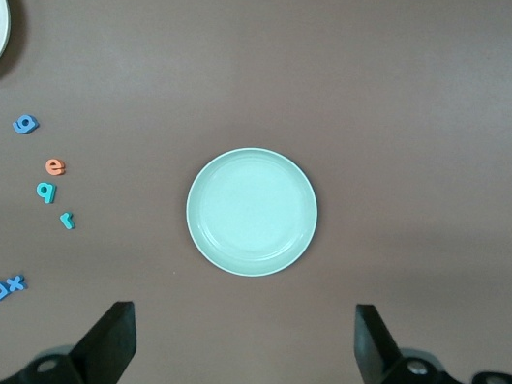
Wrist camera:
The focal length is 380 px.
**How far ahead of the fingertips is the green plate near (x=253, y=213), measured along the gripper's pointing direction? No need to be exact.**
About 42 cm

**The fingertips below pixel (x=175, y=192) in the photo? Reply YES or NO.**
YES

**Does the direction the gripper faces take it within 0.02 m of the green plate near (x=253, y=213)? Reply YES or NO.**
NO

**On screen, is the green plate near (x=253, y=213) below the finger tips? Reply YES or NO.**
NO

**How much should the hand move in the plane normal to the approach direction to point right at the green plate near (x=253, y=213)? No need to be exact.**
Left: 2 cm / down: 5 cm

